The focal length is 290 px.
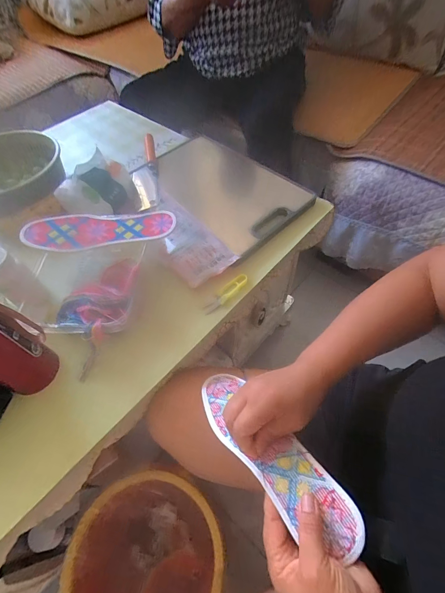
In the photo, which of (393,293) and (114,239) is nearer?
(393,293)

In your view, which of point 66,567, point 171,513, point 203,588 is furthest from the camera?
point 171,513

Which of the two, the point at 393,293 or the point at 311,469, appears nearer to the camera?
the point at 311,469

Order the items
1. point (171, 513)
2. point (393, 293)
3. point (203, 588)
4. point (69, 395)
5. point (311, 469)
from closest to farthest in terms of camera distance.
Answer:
point (311, 469)
point (393, 293)
point (69, 395)
point (203, 588)
point (171, 513)

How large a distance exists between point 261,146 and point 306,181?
0.192 meters

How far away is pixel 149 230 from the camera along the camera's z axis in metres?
0.465

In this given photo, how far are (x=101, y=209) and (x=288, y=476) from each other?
503 millimetres

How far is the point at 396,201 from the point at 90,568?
1005 millimetres

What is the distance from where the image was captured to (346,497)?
28.2cm

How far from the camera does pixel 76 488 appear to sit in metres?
0.372

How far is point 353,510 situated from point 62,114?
1.448m

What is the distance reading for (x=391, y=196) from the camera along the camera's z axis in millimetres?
749

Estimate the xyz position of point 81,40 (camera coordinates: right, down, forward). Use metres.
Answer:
(-0.687, -1.245, 1.398)

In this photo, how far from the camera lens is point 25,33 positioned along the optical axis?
1.367 metres

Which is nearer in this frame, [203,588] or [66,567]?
[66,567]

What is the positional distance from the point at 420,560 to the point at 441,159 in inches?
34.53

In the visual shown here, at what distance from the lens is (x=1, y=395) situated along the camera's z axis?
37.9 centimetres

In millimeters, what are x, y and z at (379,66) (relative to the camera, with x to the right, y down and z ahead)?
(689, -1012, 1262)

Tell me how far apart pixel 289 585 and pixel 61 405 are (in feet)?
1.073

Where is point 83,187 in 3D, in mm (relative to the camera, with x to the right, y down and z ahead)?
(-248, -194, 512)

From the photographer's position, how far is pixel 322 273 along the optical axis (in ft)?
3.849

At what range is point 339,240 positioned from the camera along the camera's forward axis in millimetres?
908

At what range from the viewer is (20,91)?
3.619 feet
